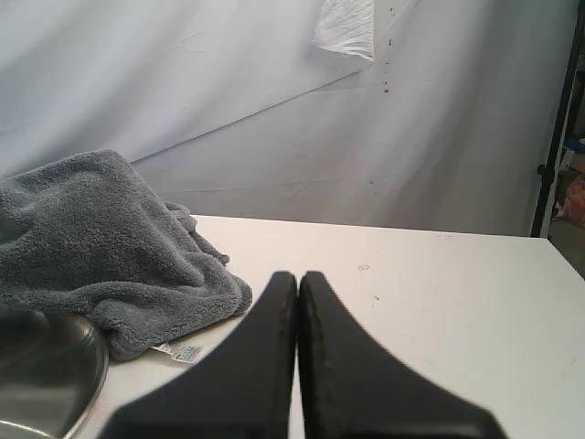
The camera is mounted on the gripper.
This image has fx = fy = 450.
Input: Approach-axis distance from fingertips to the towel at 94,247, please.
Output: 32 cm
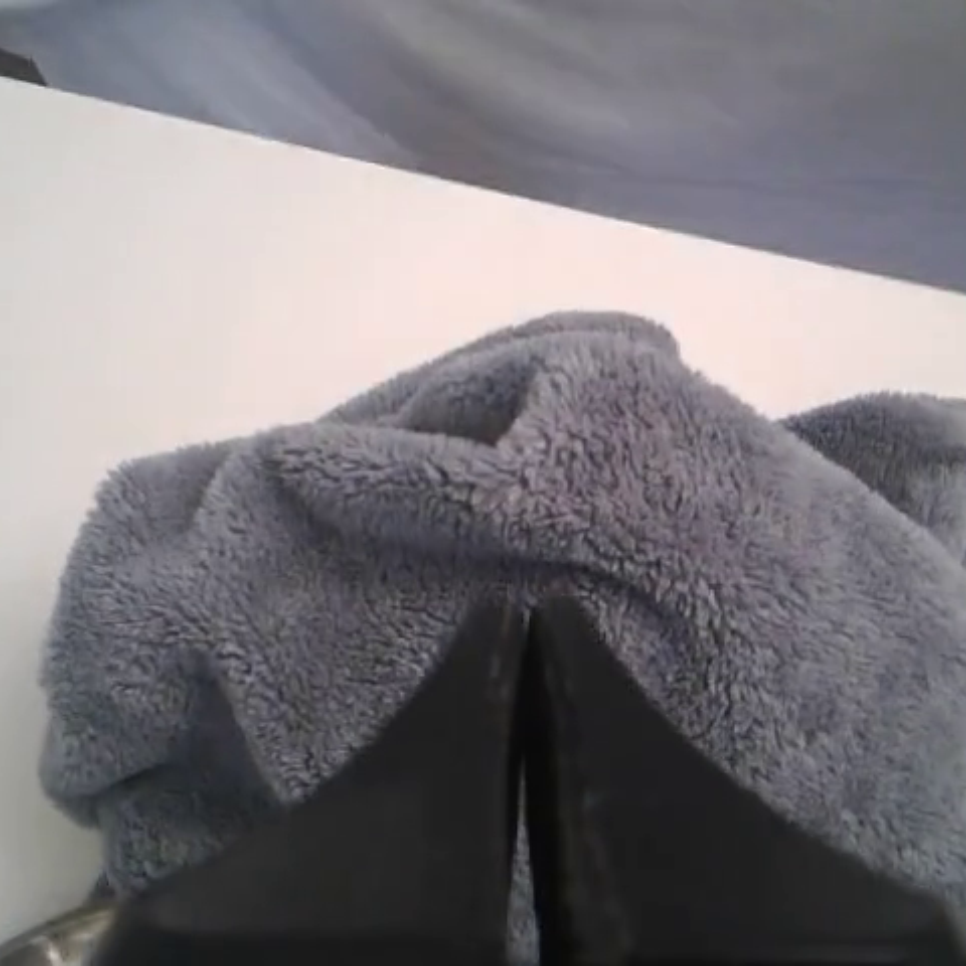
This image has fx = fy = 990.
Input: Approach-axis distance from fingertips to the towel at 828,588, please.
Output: 7 cm
